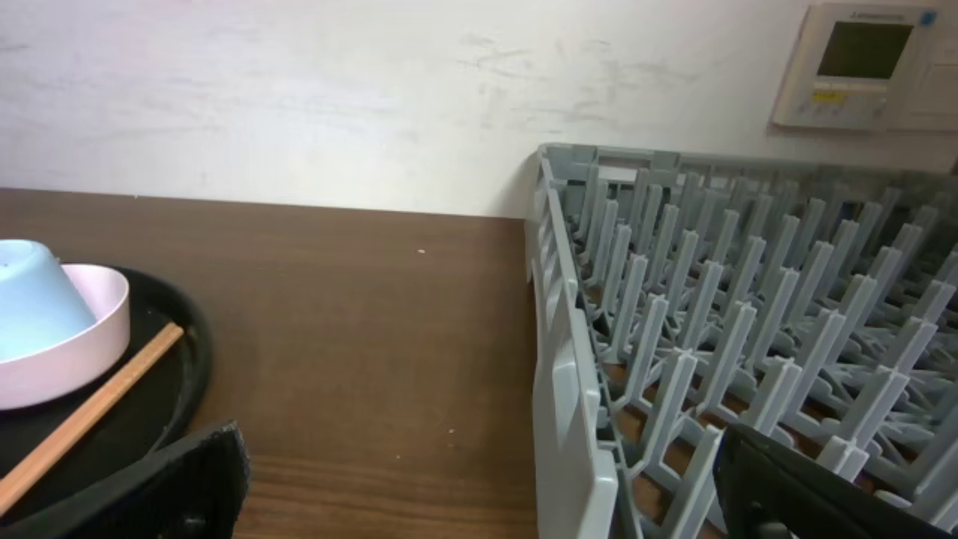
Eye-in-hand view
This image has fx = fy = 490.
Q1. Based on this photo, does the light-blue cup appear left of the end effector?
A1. yes

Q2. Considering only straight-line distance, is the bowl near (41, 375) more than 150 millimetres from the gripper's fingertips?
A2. yes

